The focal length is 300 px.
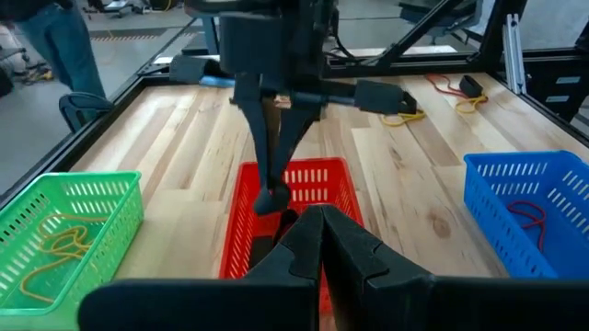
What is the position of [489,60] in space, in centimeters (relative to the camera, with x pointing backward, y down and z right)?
(-60.3, -22.1, 39.4)

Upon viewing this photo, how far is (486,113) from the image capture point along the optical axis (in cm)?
49.1

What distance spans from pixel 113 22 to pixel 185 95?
5.520m

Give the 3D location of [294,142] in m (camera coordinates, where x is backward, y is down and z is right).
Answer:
(-0.236, -0.021, -0.001)

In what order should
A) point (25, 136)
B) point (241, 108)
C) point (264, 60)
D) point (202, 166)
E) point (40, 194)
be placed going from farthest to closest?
point (25, 136) → point (202, 166) → point (40, 194) → point (241, 108) → point (264, 60)

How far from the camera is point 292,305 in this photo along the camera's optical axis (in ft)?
0.116

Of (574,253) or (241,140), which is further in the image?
(241,140)

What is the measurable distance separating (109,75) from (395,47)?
3344 mm

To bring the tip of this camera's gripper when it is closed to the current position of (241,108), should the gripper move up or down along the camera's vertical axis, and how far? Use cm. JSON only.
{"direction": "up", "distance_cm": 6.5}

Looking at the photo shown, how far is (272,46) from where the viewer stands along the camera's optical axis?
173 mm

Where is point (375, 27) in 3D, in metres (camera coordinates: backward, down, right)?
(-3.403, -1.620, 0.902)

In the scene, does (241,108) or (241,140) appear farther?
(241,140)

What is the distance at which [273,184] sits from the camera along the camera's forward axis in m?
0.247

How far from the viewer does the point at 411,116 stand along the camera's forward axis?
493 mm

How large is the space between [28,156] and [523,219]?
2.674 m

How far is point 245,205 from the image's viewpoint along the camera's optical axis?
0.985ft

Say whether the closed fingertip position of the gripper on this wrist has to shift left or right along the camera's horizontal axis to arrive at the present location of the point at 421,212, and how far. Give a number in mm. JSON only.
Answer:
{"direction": "right", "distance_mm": 128}

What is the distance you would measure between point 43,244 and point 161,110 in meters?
0.304

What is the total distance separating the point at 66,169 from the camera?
0.412m

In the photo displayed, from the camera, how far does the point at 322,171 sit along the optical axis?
324mm

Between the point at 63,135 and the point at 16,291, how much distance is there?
8.105 feet

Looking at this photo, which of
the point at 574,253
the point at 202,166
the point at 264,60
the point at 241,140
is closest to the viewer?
the point at 264,60

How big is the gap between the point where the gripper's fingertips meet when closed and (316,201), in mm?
234

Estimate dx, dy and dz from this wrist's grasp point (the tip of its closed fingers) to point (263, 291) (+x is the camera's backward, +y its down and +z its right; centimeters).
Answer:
(7.5, -0.5, -1.4)

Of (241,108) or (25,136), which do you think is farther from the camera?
(25,136)

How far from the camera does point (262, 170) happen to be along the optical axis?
246mm

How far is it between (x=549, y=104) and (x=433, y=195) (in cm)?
53.3
